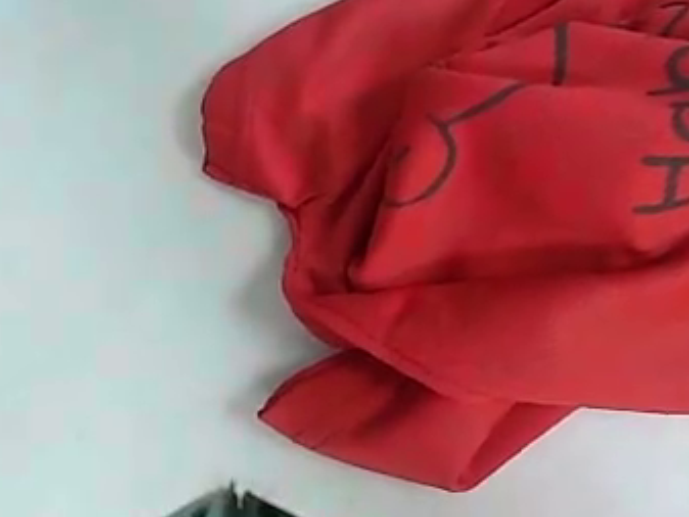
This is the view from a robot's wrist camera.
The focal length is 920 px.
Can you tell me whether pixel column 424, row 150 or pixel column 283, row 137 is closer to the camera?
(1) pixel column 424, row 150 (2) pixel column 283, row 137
1
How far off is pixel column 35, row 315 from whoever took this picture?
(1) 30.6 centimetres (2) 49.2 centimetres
1
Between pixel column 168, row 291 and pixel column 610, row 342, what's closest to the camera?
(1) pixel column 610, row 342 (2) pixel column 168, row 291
1
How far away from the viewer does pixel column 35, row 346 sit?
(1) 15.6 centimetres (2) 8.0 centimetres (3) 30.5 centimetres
3
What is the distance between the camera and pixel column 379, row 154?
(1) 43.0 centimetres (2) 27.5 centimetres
2
